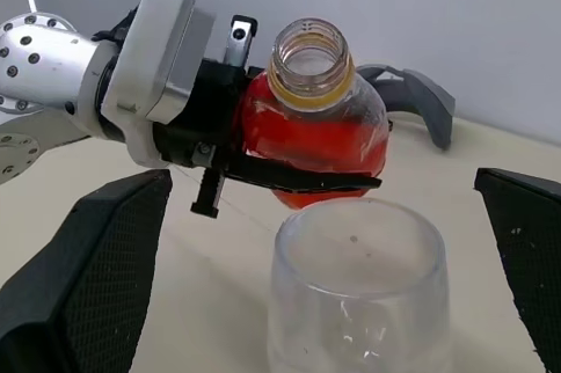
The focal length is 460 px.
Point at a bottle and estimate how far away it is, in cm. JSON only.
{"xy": [313, 116], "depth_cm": 19.3}
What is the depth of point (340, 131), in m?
0.201
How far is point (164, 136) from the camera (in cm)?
21.0
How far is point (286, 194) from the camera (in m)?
0.231
